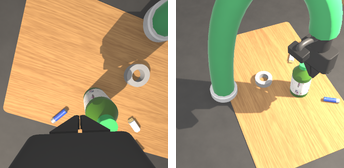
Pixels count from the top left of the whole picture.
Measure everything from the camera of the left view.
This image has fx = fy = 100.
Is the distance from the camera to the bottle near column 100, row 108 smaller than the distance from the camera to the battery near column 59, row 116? yes
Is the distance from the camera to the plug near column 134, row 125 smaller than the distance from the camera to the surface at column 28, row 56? no
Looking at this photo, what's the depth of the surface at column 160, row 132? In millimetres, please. approx. 317 mm
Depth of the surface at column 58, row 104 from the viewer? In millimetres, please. approx. 283 mm
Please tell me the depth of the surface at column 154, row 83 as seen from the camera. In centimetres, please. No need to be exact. approx. 29 cm
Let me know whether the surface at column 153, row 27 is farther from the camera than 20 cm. yes
